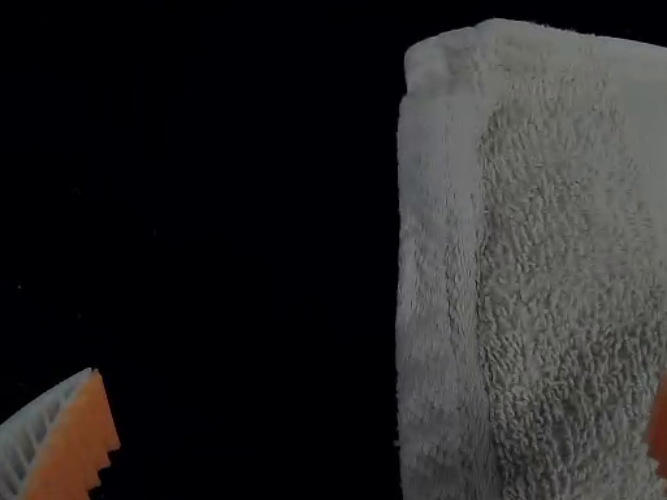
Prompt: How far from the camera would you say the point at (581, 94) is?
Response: That's 168 mm.

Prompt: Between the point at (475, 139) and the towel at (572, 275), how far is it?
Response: ~39 mm

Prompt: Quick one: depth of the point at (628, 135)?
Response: Somewhere near 164 mm.

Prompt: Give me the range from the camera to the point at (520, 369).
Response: Roughly 143 mm from the viewpoint.

